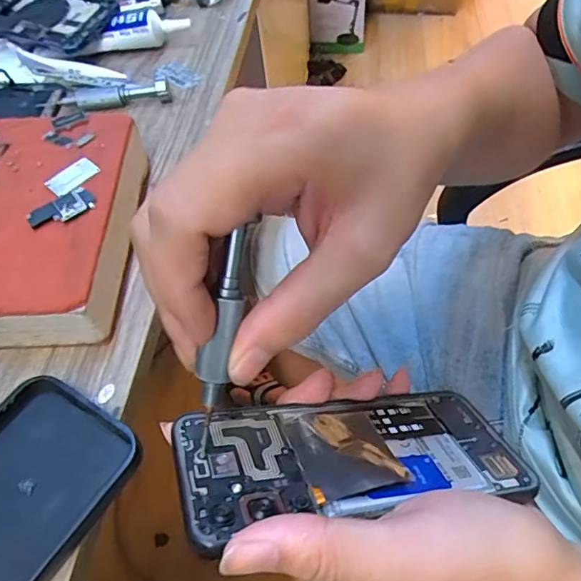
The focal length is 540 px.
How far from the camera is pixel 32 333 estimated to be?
0.307 m

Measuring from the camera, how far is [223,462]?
0.729 ft

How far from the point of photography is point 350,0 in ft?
5.219

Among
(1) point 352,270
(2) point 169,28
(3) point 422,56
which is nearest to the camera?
(1) point 352,270

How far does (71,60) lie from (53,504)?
368 millimetres

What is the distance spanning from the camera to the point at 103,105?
44.3 cm

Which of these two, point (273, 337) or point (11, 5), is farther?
point (11, 5)

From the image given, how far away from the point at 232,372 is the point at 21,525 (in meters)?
0.142

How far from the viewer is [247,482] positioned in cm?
21.4

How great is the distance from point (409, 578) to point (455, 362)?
12.54 inches

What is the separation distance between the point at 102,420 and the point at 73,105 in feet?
0.907

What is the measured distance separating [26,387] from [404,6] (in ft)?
6.223

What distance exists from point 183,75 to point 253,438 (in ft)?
1.122

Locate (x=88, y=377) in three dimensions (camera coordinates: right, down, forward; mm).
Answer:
(-112, 50, 307)

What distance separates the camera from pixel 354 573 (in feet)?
0.568

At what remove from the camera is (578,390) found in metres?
0.314

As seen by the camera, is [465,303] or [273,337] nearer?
[273,337]

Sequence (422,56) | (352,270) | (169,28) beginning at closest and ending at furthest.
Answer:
(352,270) → (169,28) → (422,56)

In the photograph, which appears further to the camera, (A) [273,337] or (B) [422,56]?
(B) [422,56]

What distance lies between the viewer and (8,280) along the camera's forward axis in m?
0.302

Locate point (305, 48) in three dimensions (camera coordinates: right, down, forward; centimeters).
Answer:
(5.5, -76.9, 172.5)

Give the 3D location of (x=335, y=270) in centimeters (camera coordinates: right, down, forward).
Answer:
(1.8, -0.7, 19.9)

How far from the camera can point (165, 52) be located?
0.485m
